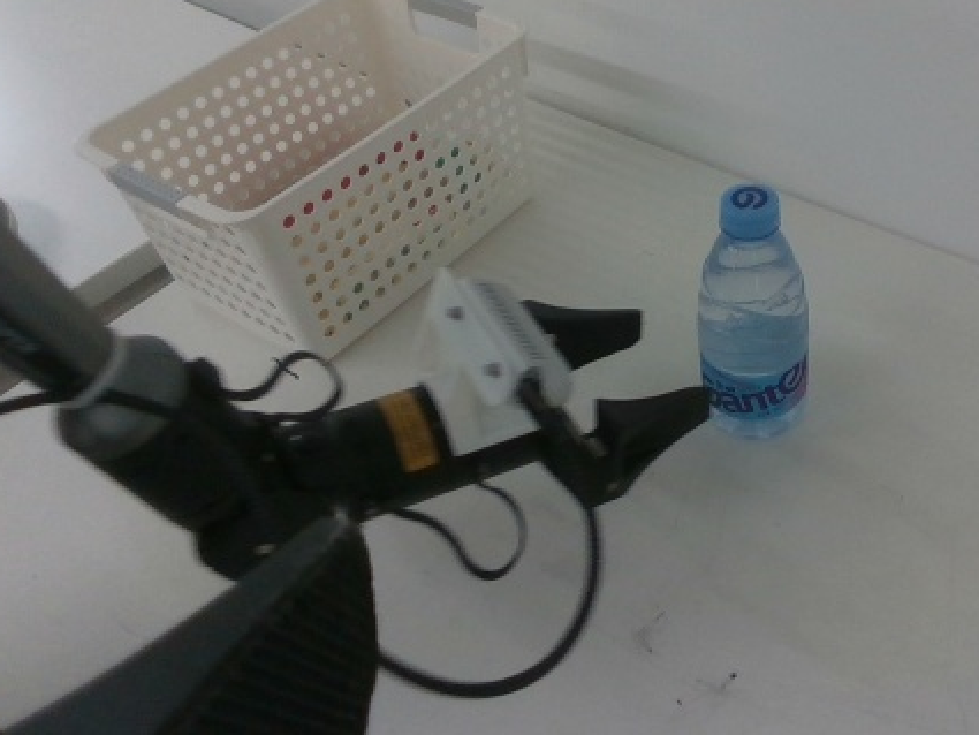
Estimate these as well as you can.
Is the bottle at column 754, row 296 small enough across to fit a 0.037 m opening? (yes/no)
no
